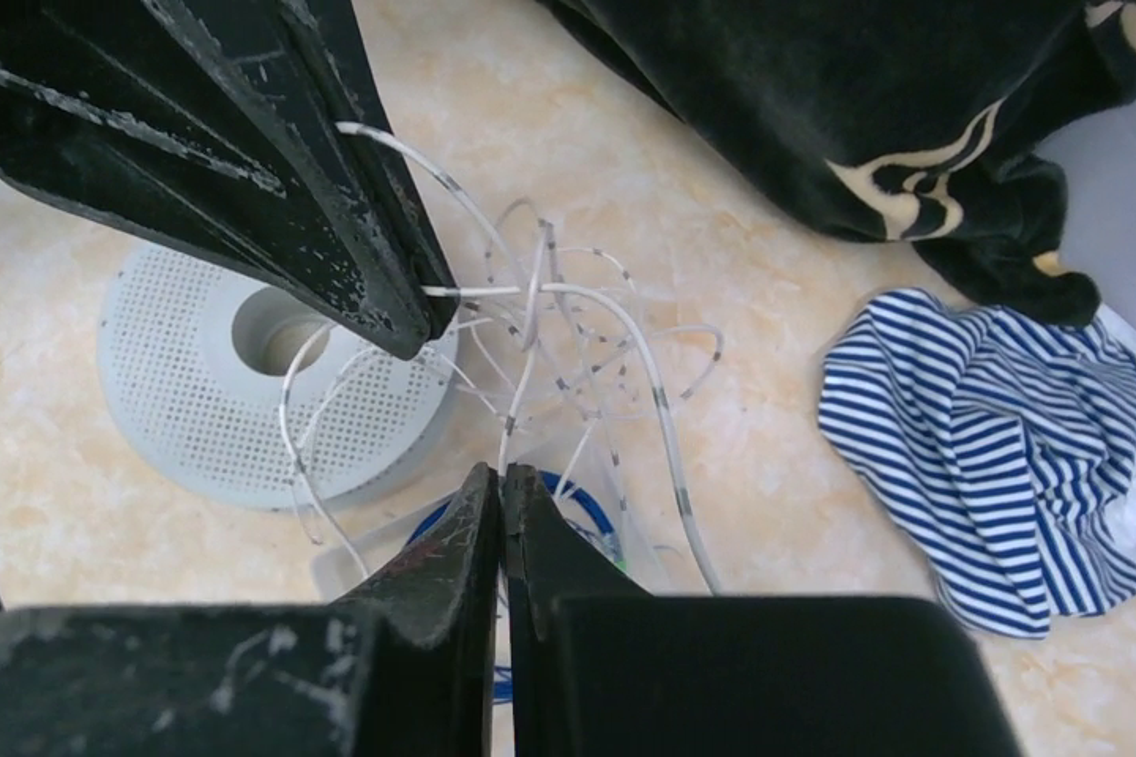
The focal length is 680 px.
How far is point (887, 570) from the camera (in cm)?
44.1
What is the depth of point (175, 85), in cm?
10.2
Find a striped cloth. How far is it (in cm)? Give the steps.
Pixel: (1001, 418)
Opposite edges: (918, 290), (1134, 595)
Size in the image = sqrt((1134 - 918)^2 + (595 - 290)^2) = 374 px
Actual size ≈ 22.5 cm
Distance = focal length * actual size / size in the image = 680 * 22.5 / 374 = 40.9 cm
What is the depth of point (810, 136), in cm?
40.5
